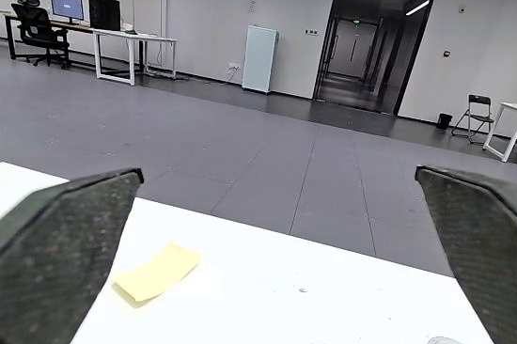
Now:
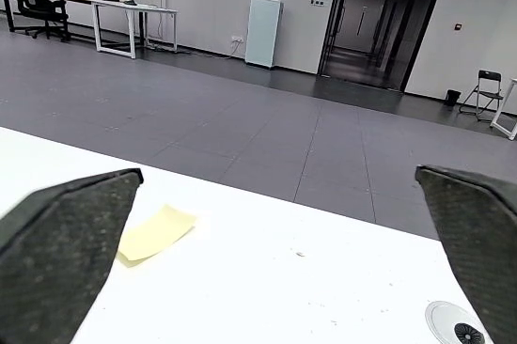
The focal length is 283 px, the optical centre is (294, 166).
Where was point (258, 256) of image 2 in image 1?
[261, 293]
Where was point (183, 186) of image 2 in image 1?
[187, 221]
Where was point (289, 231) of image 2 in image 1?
[290, 266]
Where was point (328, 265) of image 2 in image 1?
[330, 301]
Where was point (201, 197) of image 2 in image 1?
[204, 233]
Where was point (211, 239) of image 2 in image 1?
[214, 276]
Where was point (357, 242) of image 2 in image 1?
[357, 276]
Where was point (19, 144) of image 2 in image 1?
[26, 181]
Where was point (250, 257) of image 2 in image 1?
[253, 294]
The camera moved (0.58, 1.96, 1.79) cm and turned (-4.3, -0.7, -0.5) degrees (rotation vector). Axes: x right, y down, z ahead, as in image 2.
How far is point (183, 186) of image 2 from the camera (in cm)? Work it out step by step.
In image 1: (187, 221)
Lens distortion: small
With the camera's turn undone = (187, 221) rotated by (4.3, 0.7, 0.5) degrees = (192, 198)
Parallax in y = 198 − 186 = 12 px
Pixels from centre = 198 − 166 = 32 px
Depth = (focal length × move down − pixels from centre × move ahead) / parallax = (283 × 1.96 − 32 × 1.79) / 12 = (554.68 − 57.28) / 12 = 497.4 / 12 = 41.4 cm
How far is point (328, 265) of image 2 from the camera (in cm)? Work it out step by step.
In image 1: (330, 301)
Lens distortion: small
With the camera's turn undone = (330, 301) rotated by (4.3, 0.7, 0.5) degrees = (331, 276)
Parallax in y = 276 − 265 = 11 px
Pixels from centre = 276 − 166 = 110 px
Depth = (focal length × move down − pixels from centre × move ahead) / parallax = (283 × 1.96 − 110 × 1.79) / 11 = (554.68 − 196.9) / 11 = 357.78 / 11 = 32.5 cm
